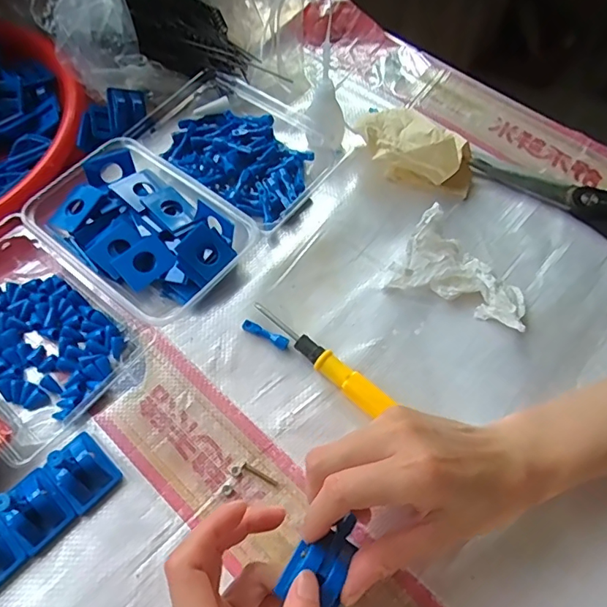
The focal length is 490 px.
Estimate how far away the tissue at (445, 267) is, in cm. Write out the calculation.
Edge pixels: (381, 281), (525, 328)
Physical span ≈ 11.3 cm
Span in the image = √((525 − 381)² + (328 − 281)²) = 151 px
Depth = focal length × physical span ÷ span in the image = 490 × 11.3 ÷ 151 = 36.7 cm
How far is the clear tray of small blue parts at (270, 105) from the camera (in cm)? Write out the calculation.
Edge pixels: (166, 99), (308, 198)
Physical span ≈ 15.7 cm
Span in the image = √((308 − 166)² + (198 − 99)²) = 173 px
Depth = focal length × physical span ÷ span in the image = 490 × 15.7 ÷ 173 = 44.5 cm
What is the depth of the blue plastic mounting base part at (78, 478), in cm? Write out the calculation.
Edge pixels: (54, 450), (96, 504)
Physical span ≈ 4.4 cm
Span in the image = √((96 − 54)² + (504 − 450)²) = 68 px
Depth = focal length × physical span ÷ span in the image = 490 × 4.4 ÷ 68 = 31.7 cm
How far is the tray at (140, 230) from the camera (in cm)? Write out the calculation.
Edge pixels: (58, 178), (216, 286)
Physical span ≈ 15.4 cm
Span in the image = √((216 − 58)² + (286 − 178)²) = 191 px
Depth = focal length × physical span ÷ span in the image = 490 × 15.4 ÷ 191 = 39.5 cm
